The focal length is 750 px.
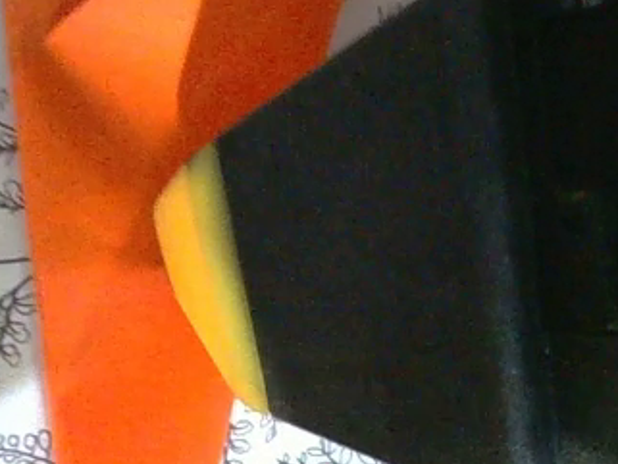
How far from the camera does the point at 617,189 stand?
0.077 meters

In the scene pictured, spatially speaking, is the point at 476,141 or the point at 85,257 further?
the point at 85,257

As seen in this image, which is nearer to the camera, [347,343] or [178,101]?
[347,343]

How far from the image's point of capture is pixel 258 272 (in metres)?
0.091

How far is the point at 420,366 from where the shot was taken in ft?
0.271

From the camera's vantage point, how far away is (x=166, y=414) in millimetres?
131

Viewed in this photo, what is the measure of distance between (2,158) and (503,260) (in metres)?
0.079

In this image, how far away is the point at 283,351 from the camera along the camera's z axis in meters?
0.092

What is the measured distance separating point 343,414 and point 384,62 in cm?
4.1

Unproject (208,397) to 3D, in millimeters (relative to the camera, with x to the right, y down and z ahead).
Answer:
(-18, 30, 136)

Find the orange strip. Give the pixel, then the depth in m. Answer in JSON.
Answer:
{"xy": [112, 205], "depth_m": 0.124}

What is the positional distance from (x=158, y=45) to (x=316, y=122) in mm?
55

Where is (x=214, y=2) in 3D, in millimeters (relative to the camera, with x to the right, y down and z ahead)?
(-16, -39, 132)

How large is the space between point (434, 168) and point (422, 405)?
0.089 ft

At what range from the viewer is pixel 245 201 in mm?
90

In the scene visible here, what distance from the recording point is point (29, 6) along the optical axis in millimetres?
116

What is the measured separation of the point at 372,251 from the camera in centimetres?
8.2
